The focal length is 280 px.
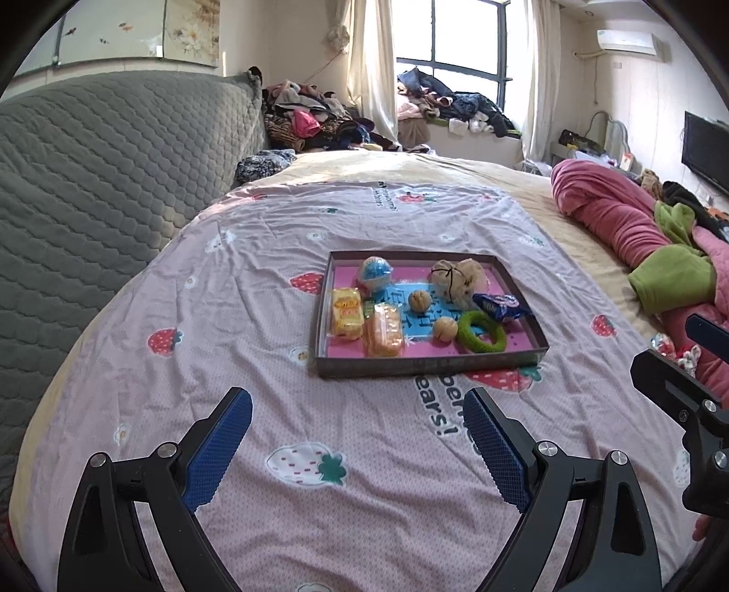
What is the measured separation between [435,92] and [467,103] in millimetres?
348

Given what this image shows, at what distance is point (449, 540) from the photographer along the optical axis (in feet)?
0.563

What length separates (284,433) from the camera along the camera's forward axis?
262 millimetres

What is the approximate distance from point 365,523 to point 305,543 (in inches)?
2.19

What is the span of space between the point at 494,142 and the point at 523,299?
9.197 feet

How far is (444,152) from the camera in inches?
94.46

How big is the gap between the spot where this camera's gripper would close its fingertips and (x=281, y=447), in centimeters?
17.3

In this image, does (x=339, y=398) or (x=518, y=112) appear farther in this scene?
(x=518, y=112)

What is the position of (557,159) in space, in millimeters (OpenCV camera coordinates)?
(2173, -1669, 2174)

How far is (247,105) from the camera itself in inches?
43.81

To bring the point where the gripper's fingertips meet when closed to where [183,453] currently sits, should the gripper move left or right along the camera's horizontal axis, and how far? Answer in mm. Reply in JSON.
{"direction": "left", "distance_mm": 54}

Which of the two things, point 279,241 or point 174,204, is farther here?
point 174,204

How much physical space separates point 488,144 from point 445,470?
3.061 m

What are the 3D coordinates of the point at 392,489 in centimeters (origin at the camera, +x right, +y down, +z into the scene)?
(3.0, 16.0, 21.6)

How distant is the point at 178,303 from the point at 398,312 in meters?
0.361

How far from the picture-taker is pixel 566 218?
778 millimetres

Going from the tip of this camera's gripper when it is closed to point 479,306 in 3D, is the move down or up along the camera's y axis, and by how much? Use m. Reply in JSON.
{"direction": "up", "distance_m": 0.042}

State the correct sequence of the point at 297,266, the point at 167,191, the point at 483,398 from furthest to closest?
the point at 167,191, the point at 297,266, the point at 483,398

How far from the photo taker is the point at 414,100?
211.8cm

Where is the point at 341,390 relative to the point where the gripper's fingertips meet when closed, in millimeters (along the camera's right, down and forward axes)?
(-21, 54, 180)

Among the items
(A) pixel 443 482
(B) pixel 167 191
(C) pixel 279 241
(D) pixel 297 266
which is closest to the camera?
(A) pixel 443 482

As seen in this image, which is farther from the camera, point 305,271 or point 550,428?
point 305,271

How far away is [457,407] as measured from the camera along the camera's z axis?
0.291m

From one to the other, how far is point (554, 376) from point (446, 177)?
0.980m

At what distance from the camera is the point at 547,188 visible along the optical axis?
109.9 cm

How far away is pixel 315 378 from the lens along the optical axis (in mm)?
323

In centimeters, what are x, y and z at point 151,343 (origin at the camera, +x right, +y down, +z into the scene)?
(-31.3, 4.7, 33.5)
